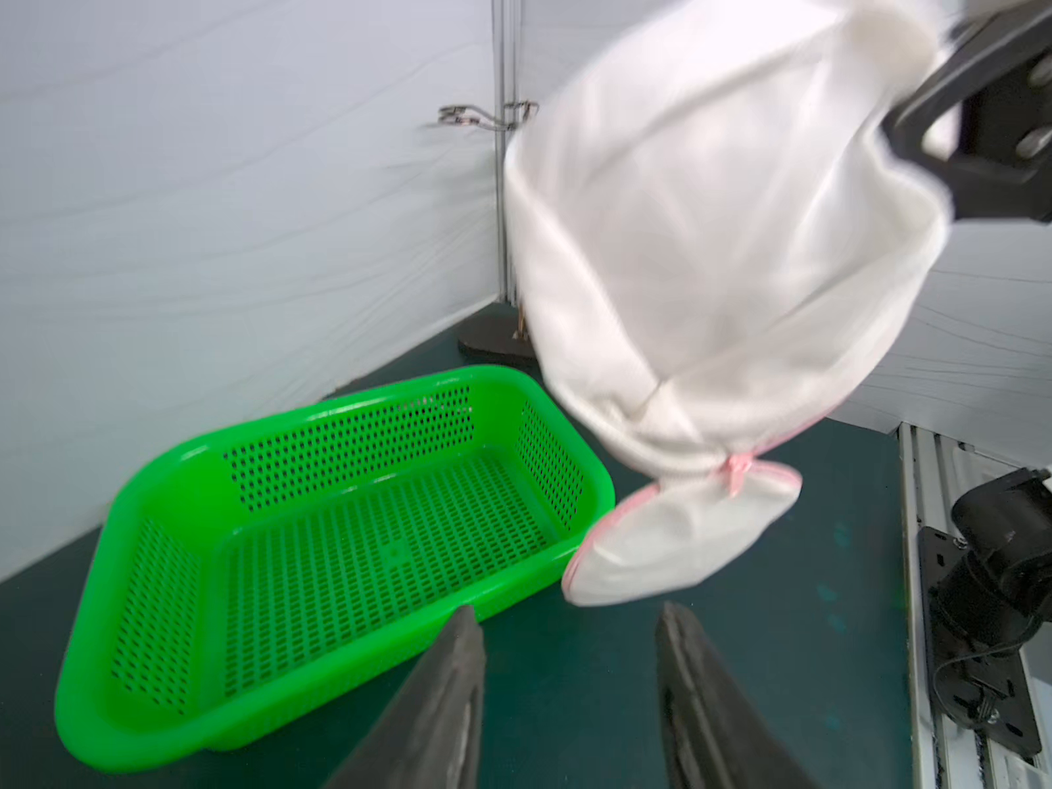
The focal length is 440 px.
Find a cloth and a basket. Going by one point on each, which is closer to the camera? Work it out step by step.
Cloth: at (726, 231), depth ~ 14.3 cm
Basket: at (296, 546), depth ~ 42.5 cm
Depths: 14.3 < 42.5
Closer: cloth
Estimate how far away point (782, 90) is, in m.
0.132
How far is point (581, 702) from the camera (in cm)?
34.6
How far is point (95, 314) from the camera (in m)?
0.404
